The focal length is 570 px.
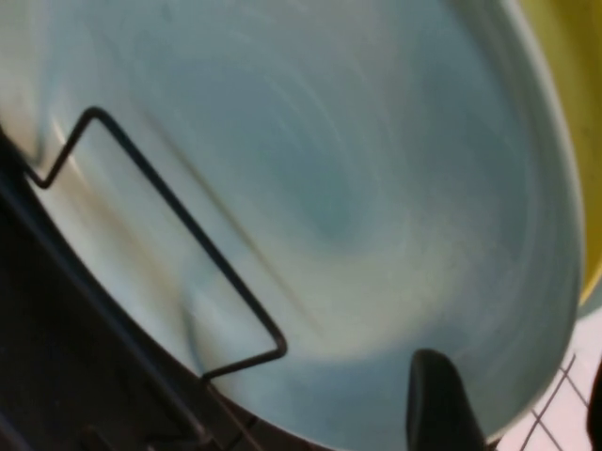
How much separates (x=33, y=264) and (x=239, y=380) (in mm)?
100

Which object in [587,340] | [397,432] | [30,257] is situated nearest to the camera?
[397,432]

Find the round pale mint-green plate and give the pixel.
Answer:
[320,188]

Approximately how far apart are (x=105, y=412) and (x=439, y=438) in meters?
0.19

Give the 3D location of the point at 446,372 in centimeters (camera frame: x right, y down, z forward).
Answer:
(2.7, 2.5, 10.1)

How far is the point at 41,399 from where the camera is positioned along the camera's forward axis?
22.4 cm

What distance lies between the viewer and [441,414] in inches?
3.41

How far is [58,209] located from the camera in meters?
0.21

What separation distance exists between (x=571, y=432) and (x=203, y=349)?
1.095 feet

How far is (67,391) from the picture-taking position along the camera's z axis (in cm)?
22.9

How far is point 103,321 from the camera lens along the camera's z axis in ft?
0.79

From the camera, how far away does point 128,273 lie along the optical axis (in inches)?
8.48

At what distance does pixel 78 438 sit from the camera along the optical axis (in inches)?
8.96

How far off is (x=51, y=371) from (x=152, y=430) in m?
0.05

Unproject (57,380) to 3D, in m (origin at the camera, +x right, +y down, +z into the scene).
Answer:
(-0.094, 0.059, 0.228)

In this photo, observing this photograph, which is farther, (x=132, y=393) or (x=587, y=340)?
(x=587, y=340)

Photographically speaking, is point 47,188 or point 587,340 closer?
point 47,188

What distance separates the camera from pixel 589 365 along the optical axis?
0.41m
